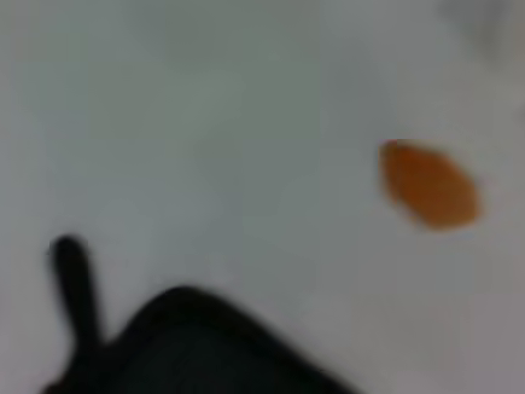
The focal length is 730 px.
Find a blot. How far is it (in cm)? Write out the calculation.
Pixel: (430, 183)
Edge pixels: (380, 145), (473, 221)
Apparent span = √((473 - 380)² + (221 - 145)²) = 120 px
Physical span ≈ 5.8 cm
Depth = focal length × physical span / apparent span = 730 × 5.8 / 120 = 35.3 cm
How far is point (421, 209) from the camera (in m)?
0.365
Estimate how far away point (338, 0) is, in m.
0.418
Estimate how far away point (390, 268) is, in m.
0.345
